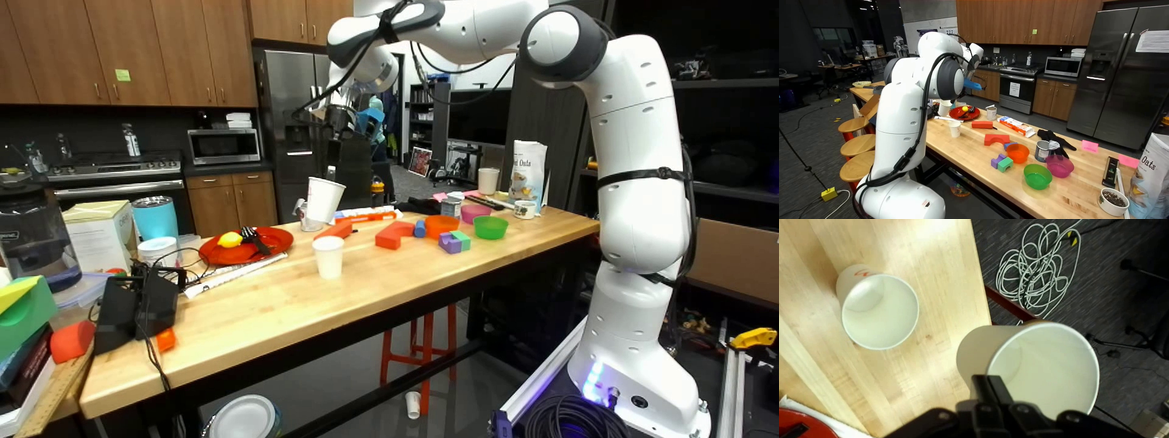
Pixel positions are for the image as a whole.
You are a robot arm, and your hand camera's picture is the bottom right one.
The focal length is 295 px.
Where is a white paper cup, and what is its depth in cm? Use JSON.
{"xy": [1032, 359], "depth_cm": 24.1}
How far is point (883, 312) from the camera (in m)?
0.35
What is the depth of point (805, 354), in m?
0.37
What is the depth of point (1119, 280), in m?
2.26
